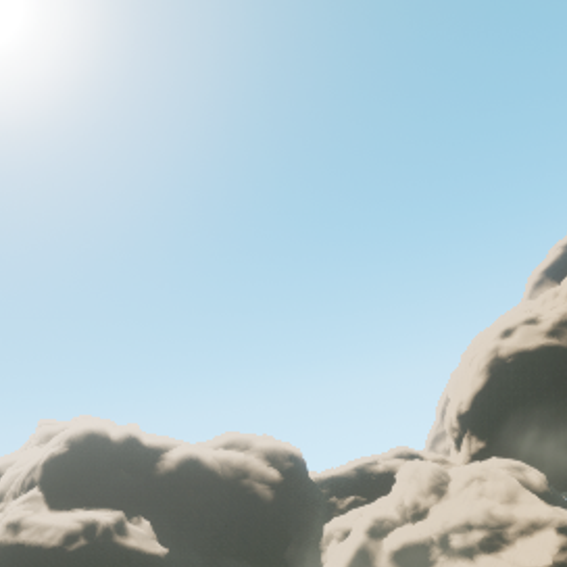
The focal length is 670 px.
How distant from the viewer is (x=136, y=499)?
65125 millimetres

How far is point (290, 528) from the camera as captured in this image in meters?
70.6

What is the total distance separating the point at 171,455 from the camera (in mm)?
72904

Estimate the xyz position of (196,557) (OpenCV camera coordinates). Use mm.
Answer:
(-7923, 26108, 61140)

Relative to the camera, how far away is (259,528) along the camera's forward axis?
68.3 m

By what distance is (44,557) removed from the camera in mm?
51805

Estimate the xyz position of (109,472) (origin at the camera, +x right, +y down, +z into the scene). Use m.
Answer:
(-17.57, 19.93, 67.80)

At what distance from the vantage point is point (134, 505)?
208 feet

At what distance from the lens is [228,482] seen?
73735 mm

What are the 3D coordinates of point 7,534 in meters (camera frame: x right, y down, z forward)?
(-22.00, 20.69, 53.45)

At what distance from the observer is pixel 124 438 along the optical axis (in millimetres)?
73342

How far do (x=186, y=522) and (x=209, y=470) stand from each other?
293 inches

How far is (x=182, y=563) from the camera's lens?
59.1 meters

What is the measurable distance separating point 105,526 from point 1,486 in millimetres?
18200
